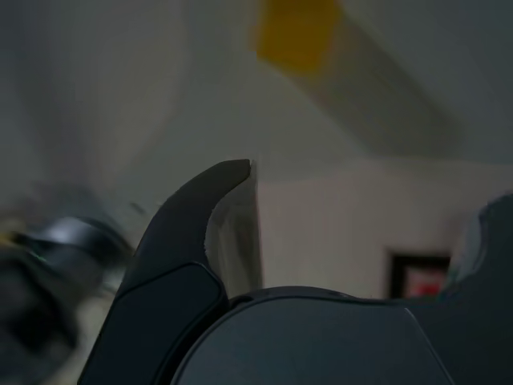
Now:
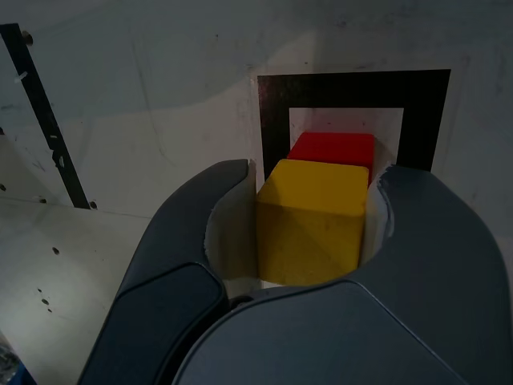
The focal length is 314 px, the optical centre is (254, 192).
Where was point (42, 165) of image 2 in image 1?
hidden
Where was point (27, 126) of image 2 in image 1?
hidden
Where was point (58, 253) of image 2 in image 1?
hidden
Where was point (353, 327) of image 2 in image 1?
on the gripper
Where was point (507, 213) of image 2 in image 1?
out of view
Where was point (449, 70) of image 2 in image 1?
out of view
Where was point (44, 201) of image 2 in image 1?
hidden
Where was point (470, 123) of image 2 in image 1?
out of view
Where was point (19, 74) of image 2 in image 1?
hidden
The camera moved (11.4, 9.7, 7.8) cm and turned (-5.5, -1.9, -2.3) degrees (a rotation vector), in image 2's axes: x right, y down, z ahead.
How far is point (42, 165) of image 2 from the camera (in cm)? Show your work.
Same point in image 1: hidden, so can't triangulate
Depth by eye ~ 27.8 cm
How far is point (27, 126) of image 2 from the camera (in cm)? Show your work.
Same point in image 1: hidden, so can't triangulate
Depth by eye ~ 26.0 cm
